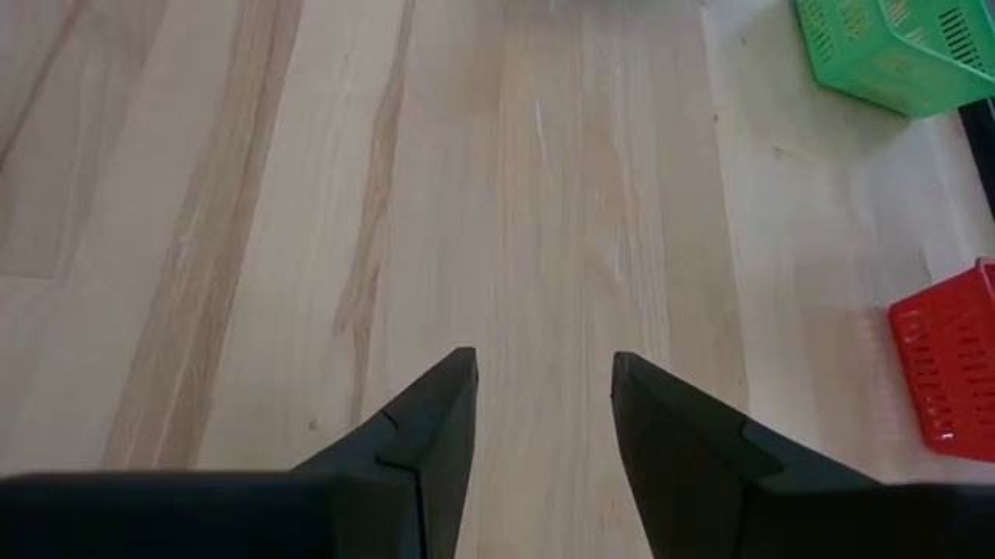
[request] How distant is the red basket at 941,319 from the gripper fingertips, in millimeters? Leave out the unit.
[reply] 294
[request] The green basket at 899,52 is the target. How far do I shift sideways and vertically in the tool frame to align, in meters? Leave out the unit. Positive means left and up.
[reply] -0.247, 0.081
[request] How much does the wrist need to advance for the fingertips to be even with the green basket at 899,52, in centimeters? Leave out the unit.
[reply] 26.0
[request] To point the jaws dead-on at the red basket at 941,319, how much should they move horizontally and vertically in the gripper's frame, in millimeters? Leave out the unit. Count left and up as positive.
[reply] -238, -63
